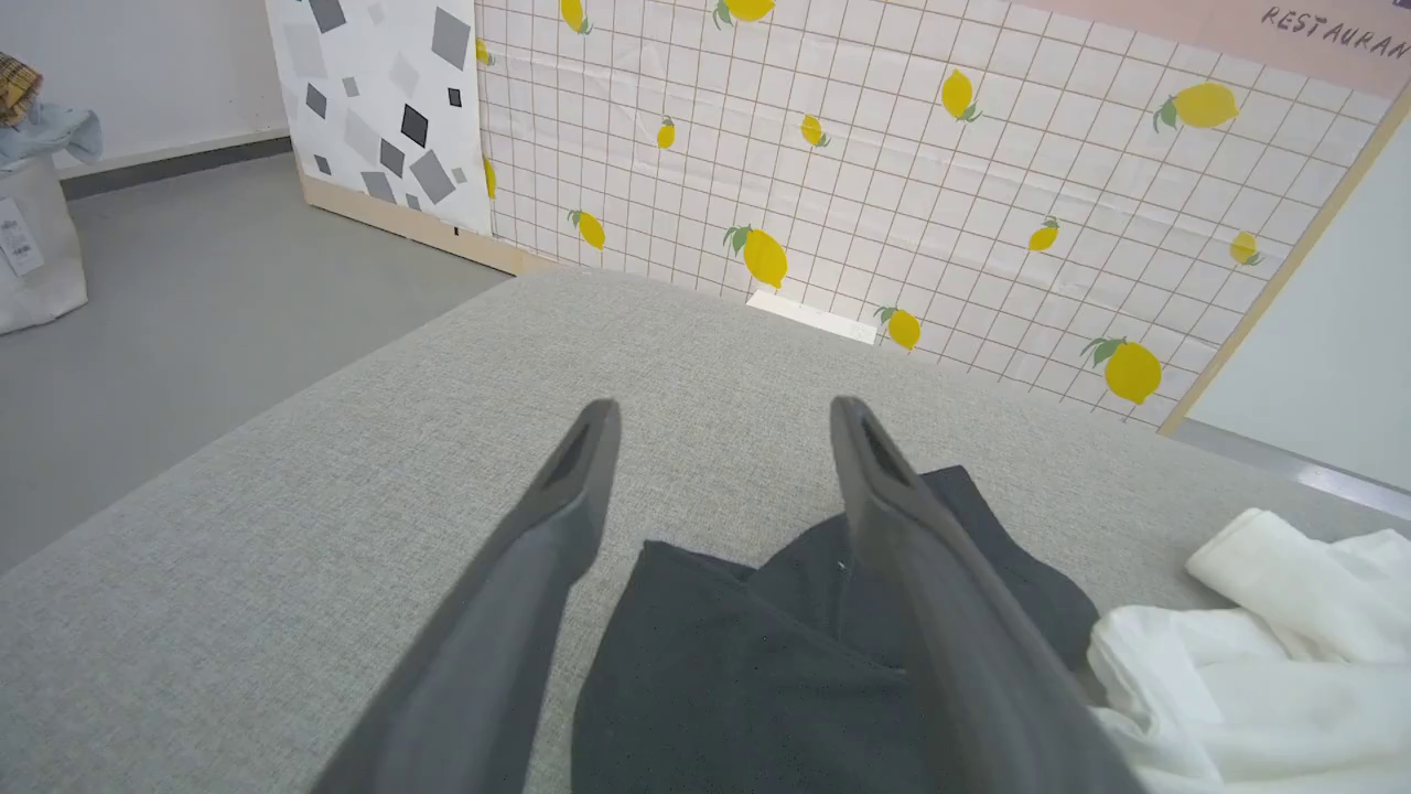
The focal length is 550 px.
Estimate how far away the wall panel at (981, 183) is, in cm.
83.4
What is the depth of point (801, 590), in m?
0.211
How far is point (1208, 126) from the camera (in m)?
0.646
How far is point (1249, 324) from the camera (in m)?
0.721
